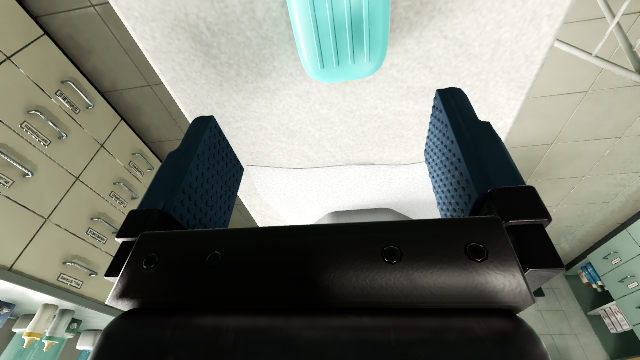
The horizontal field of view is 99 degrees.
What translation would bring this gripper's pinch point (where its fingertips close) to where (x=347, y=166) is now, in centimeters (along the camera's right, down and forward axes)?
(3.5, 0.3, 24.0)

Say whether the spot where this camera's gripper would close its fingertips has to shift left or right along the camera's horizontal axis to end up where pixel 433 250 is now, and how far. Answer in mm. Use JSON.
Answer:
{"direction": "right", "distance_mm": 23}

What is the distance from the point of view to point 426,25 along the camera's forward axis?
0.232 metres

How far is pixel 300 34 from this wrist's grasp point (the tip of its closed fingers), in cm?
11.0

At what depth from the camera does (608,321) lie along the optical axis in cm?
233.2

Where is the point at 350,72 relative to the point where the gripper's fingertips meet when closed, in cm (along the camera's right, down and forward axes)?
(2.2, -6.5, 9.0)

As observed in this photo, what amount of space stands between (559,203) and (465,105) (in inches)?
98.22

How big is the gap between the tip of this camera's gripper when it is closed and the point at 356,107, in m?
0.182

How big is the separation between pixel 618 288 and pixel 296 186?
3071 millimetres

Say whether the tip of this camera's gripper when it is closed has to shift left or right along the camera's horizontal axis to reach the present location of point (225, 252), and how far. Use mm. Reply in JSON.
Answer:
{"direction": "left", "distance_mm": 26}

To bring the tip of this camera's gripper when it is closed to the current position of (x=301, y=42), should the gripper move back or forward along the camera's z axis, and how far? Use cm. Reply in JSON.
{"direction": "forward", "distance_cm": 7.3}

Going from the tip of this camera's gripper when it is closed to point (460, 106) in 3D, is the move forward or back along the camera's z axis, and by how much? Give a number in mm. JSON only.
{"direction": "back", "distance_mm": 32}

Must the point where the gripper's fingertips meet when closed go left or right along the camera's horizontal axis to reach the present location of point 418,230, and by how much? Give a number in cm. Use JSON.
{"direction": "right", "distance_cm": 2.1}

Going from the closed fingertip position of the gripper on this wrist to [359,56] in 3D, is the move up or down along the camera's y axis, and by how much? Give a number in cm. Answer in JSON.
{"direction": "up", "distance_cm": 7.3}

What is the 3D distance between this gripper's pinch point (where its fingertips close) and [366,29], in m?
0.111

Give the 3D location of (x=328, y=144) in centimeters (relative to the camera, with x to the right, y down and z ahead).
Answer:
(1.1, -4.4, 34.1)

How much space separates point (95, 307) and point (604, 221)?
329.3 centimetres

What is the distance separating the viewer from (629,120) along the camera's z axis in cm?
137.9

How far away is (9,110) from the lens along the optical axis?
2.917 feet

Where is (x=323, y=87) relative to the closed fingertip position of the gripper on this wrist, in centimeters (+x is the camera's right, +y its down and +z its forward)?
(0.2, -7.4, 15.0)
